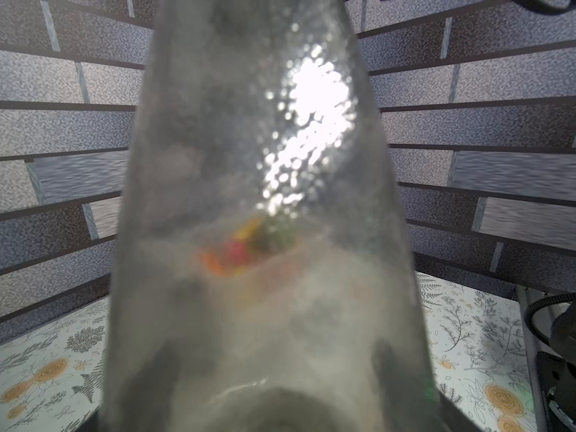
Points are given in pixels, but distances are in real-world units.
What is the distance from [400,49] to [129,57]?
626 millimetres

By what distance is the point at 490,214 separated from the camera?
0.577 meters

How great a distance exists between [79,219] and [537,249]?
98.1 centimetres

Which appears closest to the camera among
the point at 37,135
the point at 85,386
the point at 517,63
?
the point at 85,386

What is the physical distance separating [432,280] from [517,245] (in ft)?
0.613

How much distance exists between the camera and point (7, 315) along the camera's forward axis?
427 millimetres

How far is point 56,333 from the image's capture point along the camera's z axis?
0.421 metres

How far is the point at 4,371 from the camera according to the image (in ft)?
1.157

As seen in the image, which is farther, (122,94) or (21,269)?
(122,94)

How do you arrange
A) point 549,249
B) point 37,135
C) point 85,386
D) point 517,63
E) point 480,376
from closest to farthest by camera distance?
point 85,386
point 480,376
point 37,135
point 517,63
point 549,249

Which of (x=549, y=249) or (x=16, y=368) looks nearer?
(x=16, y=368)

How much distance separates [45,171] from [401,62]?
0.799 meters

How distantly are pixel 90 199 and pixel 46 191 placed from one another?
0.073 metres

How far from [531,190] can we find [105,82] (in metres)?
0.917

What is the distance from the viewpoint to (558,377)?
1.210ft

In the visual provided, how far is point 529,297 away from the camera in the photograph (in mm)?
546

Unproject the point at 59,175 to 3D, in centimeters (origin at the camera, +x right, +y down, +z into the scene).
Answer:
(-46.0, -7.7, 45.8)

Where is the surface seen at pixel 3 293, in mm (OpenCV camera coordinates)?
(-532, 136, 418)

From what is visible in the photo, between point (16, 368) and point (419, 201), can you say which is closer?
point (16, 368)

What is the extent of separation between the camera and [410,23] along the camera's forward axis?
0.567 m

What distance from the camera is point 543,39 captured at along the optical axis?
0.469 meters

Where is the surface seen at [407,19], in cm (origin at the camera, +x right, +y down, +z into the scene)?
(26.9, -41.8, 56.8)

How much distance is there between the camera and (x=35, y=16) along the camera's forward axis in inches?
15.66
